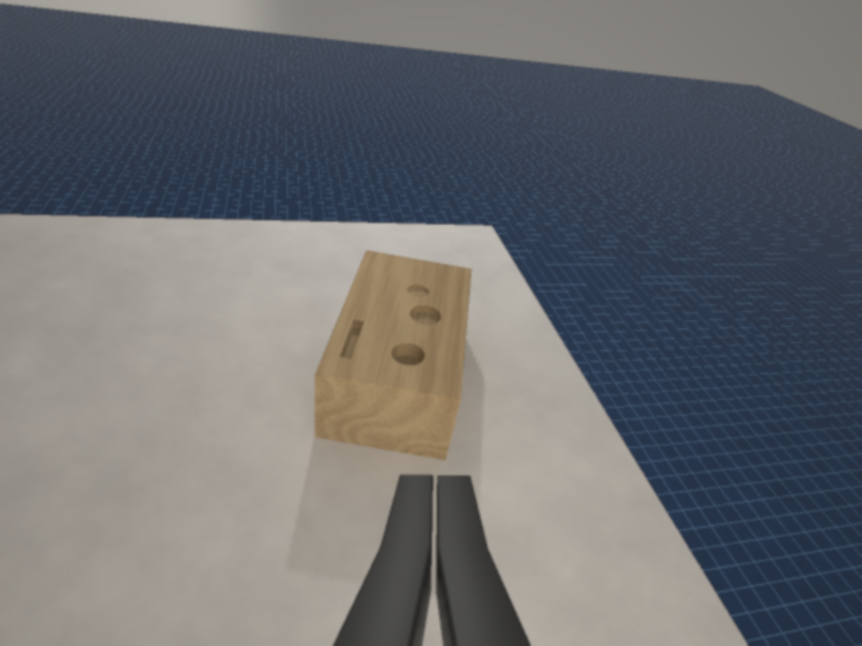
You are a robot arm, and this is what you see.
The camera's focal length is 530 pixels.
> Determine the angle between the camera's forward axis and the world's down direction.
Approx. 52°
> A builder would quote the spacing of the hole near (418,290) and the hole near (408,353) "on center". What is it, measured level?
Approx. 72 millimetres
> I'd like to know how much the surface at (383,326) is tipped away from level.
Approx. 0°
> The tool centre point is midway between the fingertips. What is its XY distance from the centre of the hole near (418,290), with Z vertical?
Approx. 245 millimetres
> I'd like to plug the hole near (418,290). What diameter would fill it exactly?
Approx. 16 millimetres
